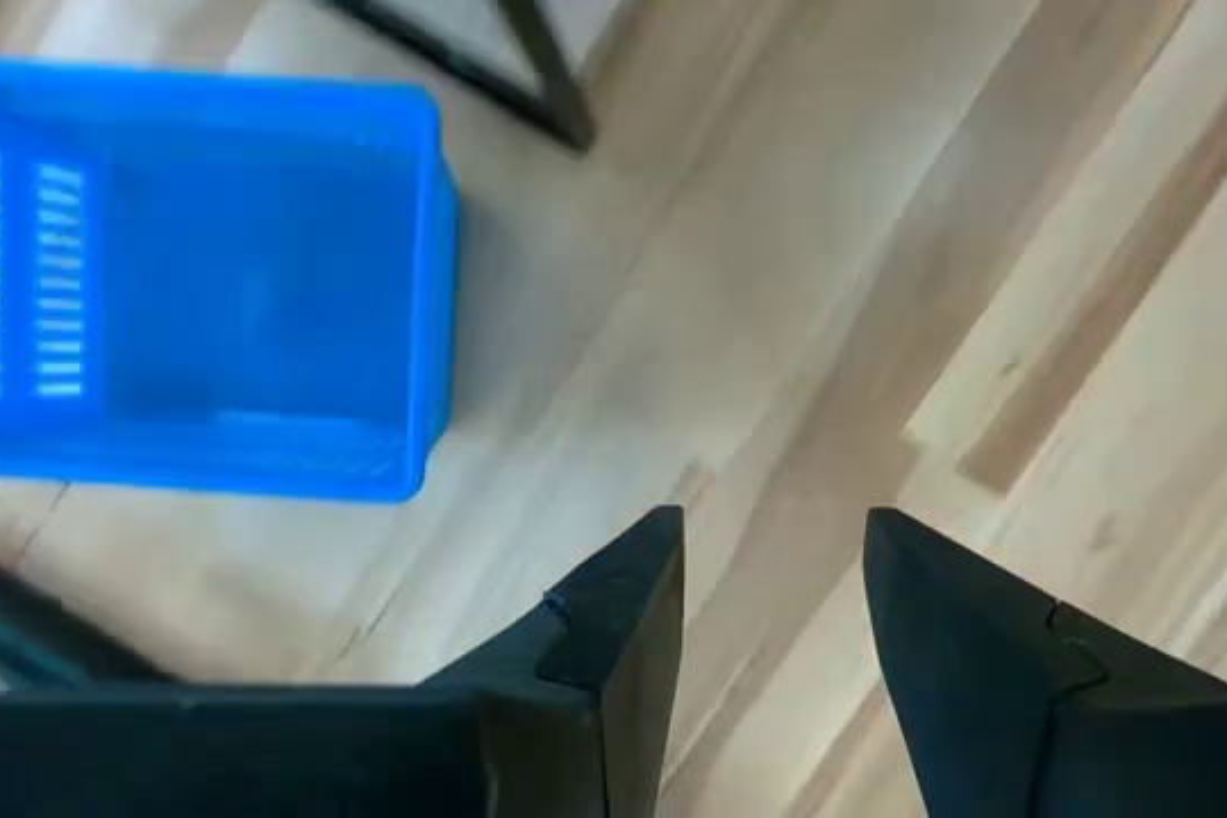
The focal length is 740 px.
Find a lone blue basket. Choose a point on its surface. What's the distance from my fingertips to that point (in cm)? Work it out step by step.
Where the fingertips would meet: pixel (789, 544), depth: about 11.0 cm
Lone blue basket: pixel (216, 287), depth: about 25.7 cm
Ahead = object depth - fingertip depth = 25.7 - 11.0 = 14.7 cm
Right of the fingertips: about -18.8 cm
Down from the fingertips: about -6.4 cm
Straight-line distance = sqrt(ahead^2 + right^2 + down^2) = sqrt(14.7^2 + (-18.8)^2 + (-6.4)^2) = 24.7 cm
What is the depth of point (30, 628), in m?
0.264
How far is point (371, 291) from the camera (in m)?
0.257
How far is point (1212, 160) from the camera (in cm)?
25.7
